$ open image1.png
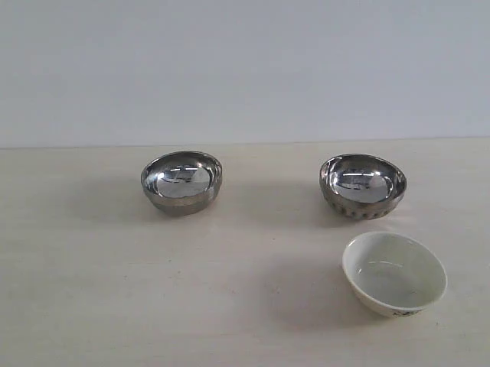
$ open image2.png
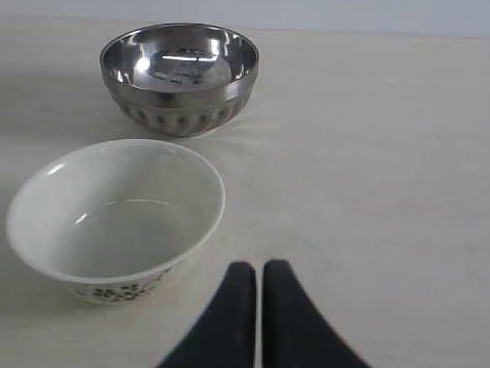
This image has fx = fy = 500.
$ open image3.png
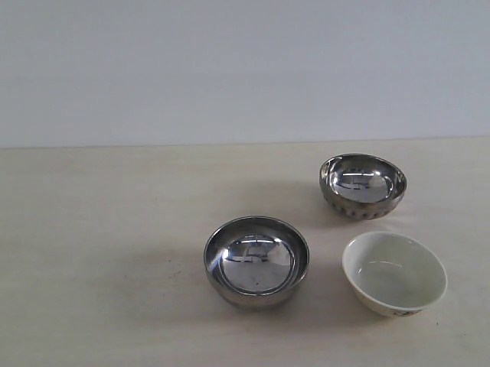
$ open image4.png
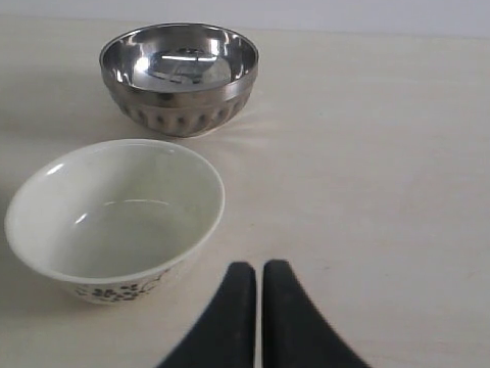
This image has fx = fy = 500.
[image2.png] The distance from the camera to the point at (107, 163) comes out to 365 mm.
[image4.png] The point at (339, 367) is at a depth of 75 mm.
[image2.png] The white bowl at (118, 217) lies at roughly 371 mm from the camera.
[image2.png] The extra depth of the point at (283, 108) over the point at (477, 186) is 93 mm.
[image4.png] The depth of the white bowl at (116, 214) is 372 mm.
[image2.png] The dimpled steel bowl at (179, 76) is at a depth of 477 mm.
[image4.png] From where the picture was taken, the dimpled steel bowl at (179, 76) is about 476 mm away.
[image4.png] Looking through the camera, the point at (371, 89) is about 540 mm away.
